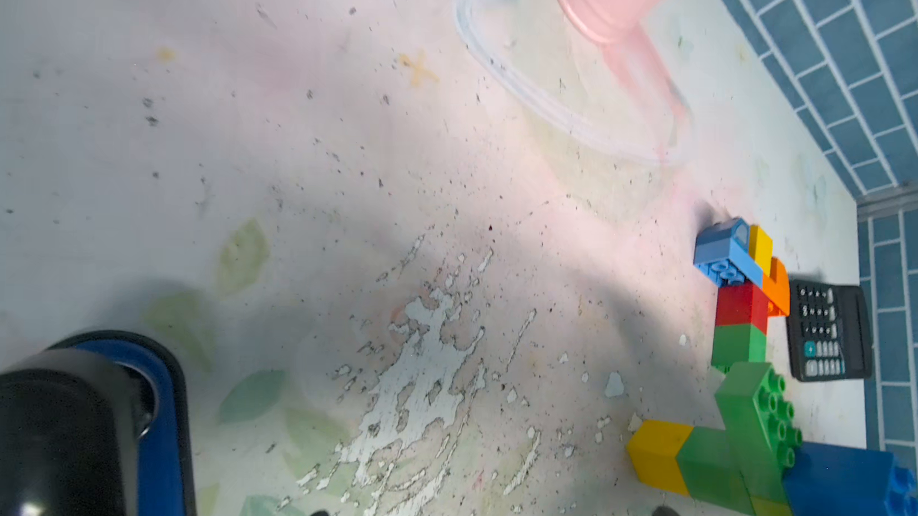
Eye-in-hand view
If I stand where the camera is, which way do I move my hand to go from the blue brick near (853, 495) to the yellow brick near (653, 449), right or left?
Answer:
left
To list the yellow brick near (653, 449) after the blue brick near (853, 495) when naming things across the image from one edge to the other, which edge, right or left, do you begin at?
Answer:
right
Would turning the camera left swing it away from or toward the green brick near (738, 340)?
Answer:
away from
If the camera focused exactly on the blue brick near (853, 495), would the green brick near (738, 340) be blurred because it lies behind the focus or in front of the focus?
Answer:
behind the focus
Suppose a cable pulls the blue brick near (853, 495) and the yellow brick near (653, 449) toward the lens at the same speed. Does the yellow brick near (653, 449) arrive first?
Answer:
no
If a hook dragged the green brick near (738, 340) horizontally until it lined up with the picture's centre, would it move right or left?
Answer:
left
